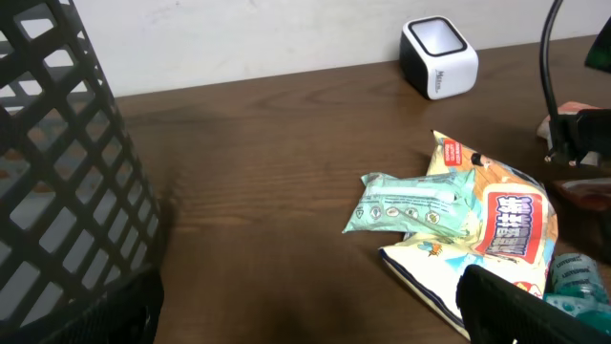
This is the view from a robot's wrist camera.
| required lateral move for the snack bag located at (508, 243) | right |
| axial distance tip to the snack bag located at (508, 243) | 5 inches |
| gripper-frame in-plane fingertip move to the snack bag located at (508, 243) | right by 7 inches / down by 4 inches |
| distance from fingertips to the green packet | 8 inches |
